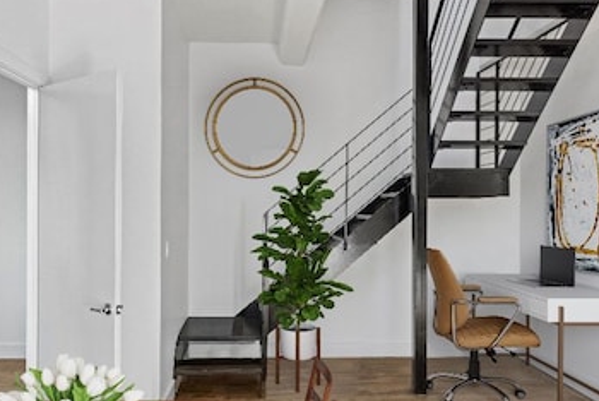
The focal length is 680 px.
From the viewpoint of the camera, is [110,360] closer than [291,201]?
Yes

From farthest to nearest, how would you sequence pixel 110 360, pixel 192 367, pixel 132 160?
pixel 192 367
pixel 132 160
pixel 110 360

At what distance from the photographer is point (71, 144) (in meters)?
3.70

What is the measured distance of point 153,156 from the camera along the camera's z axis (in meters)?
4.07

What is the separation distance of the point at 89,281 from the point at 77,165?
0.64 metres

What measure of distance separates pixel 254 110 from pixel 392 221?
170cm

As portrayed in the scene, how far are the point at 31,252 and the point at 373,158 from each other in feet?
10.7

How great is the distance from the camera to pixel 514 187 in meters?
6.29

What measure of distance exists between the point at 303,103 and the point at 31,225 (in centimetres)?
307

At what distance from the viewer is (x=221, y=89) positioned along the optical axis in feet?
19.9

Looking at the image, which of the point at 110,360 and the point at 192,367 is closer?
the point at 110,360

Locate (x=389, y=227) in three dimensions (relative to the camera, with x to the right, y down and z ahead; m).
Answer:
(0.69, 0.21, 5.29)

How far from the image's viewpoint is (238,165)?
6.08 m

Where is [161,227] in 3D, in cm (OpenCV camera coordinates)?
(-85, 16, 413)

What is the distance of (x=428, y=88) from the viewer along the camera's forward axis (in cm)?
505

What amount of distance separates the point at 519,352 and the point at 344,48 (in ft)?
10.4

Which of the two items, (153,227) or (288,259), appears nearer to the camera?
(153,227)

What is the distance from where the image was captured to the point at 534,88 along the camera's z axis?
184 inches

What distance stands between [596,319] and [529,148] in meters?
2.09

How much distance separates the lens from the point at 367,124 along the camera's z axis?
6.23 metres

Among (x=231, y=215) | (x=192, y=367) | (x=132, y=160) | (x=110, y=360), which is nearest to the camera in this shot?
(x=110, y=360)

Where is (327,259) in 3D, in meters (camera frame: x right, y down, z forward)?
(0.22, 0.48, 5.45)

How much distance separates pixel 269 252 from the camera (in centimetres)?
500
